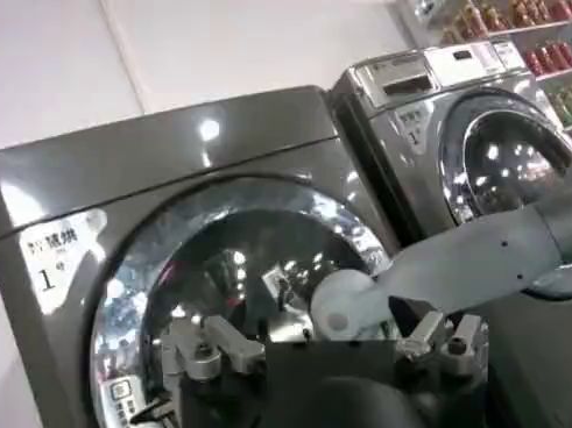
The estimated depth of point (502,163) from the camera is 103 centimetres.
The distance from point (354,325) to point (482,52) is 96 centimetres.
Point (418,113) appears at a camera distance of 91 centimetres.
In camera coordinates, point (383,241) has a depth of 80 centimetres.
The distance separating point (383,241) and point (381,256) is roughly 5 centimetres.
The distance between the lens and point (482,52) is 107 centimetres.
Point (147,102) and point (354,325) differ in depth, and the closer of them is point (354,325).
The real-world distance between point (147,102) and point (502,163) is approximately 141 centimetres.
